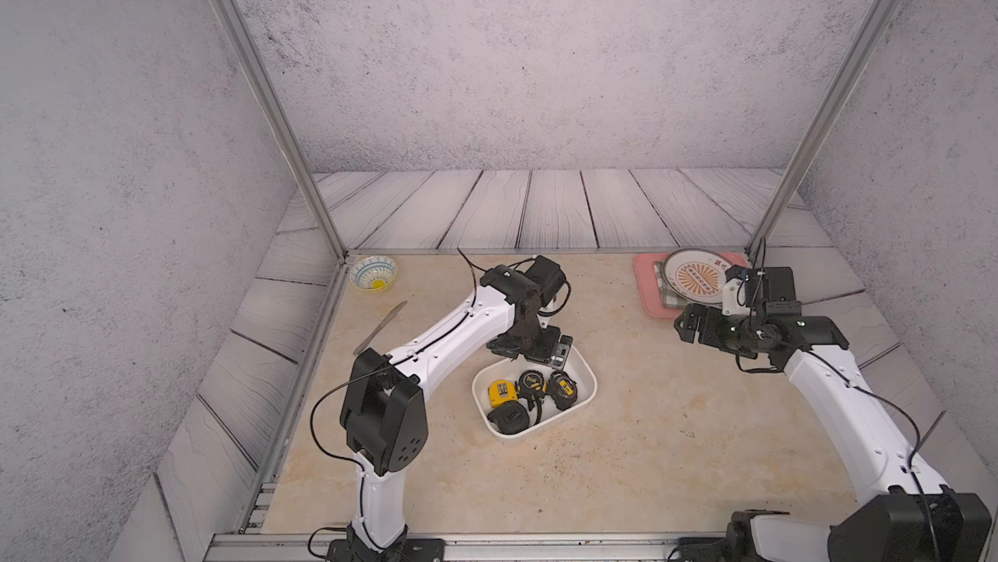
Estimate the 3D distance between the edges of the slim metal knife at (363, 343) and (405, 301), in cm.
15.2
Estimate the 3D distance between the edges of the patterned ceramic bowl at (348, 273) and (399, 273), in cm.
13.0
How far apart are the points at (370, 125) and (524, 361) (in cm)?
63.4
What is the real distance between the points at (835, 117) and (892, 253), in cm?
33.1
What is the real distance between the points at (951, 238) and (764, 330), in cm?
40.2
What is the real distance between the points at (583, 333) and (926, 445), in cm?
64.9
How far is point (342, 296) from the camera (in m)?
1.160
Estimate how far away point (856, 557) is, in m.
0.424
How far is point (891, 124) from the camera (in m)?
0.809
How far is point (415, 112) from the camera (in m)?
0.974
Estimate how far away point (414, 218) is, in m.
1.196
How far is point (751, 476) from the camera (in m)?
0.843
